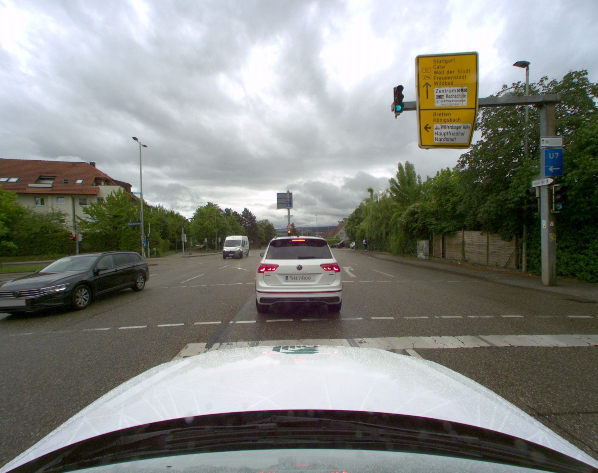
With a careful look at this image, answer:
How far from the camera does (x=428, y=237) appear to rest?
67.9 ft

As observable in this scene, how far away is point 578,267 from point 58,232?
46.4 meters

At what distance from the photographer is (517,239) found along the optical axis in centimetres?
1287

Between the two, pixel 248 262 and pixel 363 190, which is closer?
pixel 248 262

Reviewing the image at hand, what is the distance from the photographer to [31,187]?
3710cm

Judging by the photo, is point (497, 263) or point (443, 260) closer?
point (497, 263)

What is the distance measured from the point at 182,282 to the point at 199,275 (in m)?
2.17

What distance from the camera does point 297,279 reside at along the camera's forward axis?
543 cm

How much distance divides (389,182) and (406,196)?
8.23ft

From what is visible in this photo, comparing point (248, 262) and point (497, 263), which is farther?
point (248, 262)

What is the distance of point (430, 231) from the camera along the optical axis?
2038cm

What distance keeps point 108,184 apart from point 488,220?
2104 inches

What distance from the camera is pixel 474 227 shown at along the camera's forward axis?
1731cm

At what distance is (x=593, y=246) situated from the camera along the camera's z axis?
31.0ft

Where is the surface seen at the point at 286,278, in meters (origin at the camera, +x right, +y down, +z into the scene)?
(-0.25, 0.81, 5.38)

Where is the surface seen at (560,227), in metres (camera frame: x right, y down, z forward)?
(9.10, -0.29, 10.02)

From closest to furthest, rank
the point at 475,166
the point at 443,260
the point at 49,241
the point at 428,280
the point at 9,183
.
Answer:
1. the point at 428,280
2. the point at 475,166
3. the point at 443,260
4. the point at 49,241
5. the point at 9,183

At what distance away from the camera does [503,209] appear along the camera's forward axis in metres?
13.0

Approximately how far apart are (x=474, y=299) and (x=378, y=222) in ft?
85.5

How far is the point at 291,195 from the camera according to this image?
3580cm

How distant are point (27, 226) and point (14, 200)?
16.0 ft

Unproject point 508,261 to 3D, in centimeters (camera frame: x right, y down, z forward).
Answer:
(986, 115, 1347)

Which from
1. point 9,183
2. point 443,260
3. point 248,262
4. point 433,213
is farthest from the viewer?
point 9,183
